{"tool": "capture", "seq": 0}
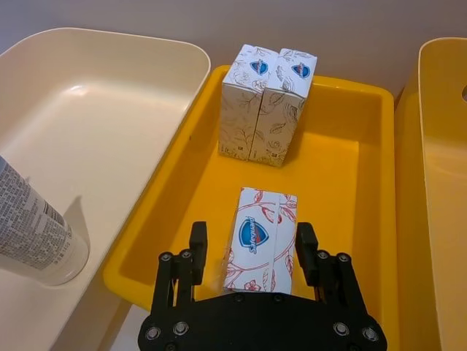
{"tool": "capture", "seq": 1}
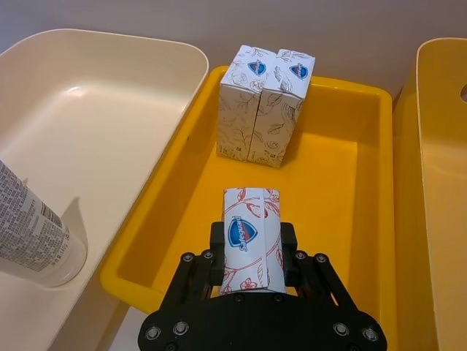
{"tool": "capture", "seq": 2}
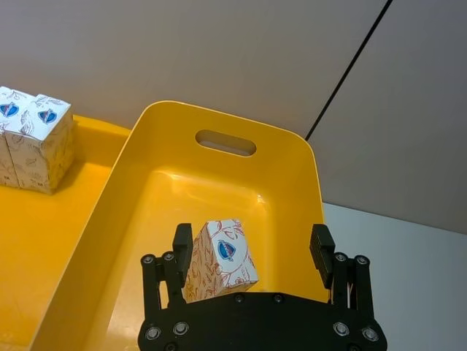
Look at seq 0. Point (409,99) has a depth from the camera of 23.1cm.
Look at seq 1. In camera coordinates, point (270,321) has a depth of 11.0cm.
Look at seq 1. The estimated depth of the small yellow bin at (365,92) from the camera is 27.5cm.
